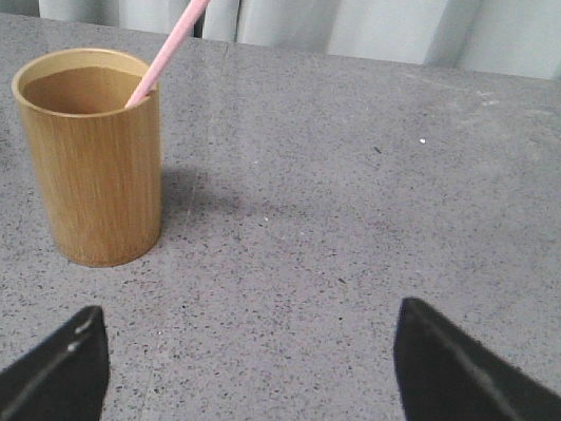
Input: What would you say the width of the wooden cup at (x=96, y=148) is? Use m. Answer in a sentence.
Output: Width-wise, the wooden cup at (x=96, y=148) comes in at 0.078 m.
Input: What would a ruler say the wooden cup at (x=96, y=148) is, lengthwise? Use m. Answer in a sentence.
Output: Lengthwise, the wooden cup at (x=96, y=148) comes in at around 0.146 m.
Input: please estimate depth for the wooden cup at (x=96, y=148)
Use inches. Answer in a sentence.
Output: The z-distance from the camera to the wooden cup at (x=96, y=148) is 11.6 in.
